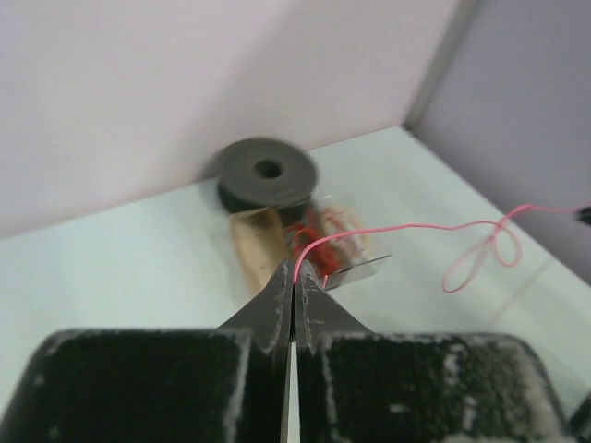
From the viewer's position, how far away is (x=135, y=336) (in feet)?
0.114

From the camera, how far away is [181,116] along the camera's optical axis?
24.53 inches

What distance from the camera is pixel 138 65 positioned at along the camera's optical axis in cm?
52.1

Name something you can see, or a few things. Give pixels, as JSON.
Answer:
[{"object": "cable", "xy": [407, 226]}]

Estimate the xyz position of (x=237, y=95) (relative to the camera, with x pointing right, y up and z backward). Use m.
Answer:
(-0.112, 0.236, -0.661)

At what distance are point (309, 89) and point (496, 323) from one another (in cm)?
58.2

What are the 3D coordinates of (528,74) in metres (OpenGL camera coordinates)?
(0.502, 0.327, -0.778)

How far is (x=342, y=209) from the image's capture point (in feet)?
2.333

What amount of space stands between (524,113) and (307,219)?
571mm

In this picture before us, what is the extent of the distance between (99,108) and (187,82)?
0.140 metres

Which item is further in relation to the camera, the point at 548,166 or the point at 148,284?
the point at 548,166

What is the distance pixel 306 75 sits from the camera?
2.363 ft

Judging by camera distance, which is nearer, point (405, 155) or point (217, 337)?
point (217, 337)

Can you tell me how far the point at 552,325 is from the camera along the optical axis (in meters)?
0.674

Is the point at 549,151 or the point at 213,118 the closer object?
the point at 213,118

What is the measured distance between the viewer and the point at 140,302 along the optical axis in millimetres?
558

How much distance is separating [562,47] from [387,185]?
434 mm

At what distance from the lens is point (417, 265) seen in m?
0.707
